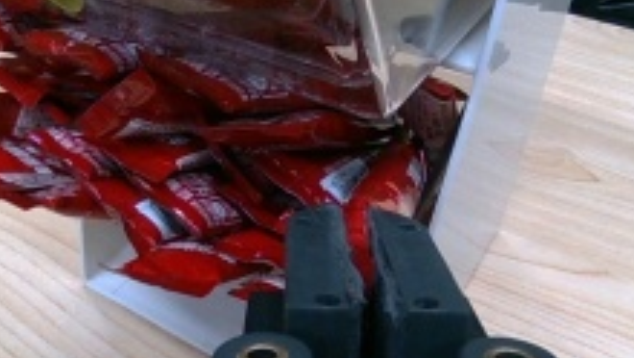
Input: From where this photo was taken, how far away is the point at x=341, y=347, in mm? Just the number.
Output: 79
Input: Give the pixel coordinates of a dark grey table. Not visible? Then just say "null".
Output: null
Input: Please tell me the depth of the point at x=122, y=59 as seen from the camera. I need it in mm. Just the number.
Output: 141
